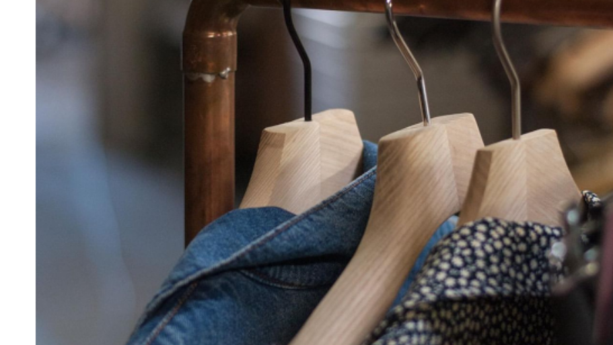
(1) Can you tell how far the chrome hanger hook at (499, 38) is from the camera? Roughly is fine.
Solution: 503 millimeters
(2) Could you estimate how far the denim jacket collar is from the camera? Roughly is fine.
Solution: 525 millimeters
